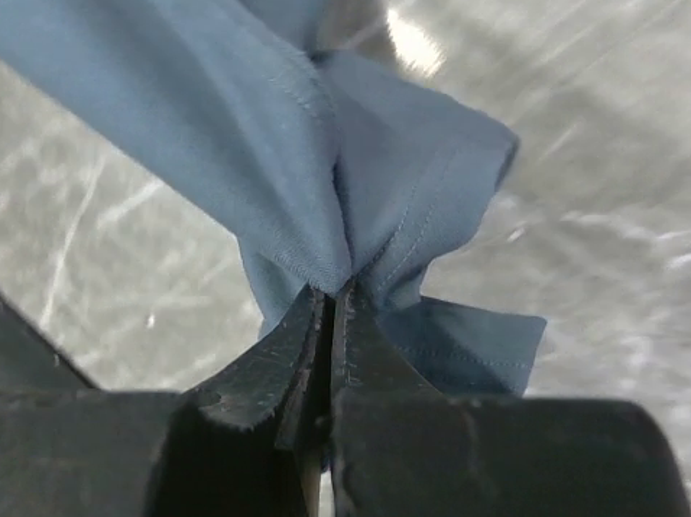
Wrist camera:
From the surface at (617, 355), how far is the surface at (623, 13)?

0.195 metres.

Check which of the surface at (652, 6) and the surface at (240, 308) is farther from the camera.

The surface at (240, 308).

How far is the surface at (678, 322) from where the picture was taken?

0.319 metres.

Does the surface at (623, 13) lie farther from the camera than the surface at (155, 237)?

No.

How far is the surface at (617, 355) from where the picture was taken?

0.331 metres.

